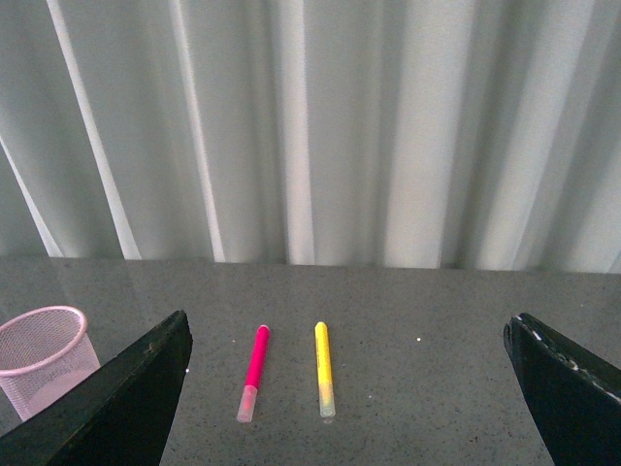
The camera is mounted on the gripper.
**Measuring x from the photo's centre, increasing to the left, is the cup's horizontal error negative or positive?
a) positive
b) negative**
a) positive

**If the robot's rightward approach in the camera view was meant to end in line with the cup, which error did it make, overshot or stopped short?
a) overshot
b) stopped short**
a) overshot

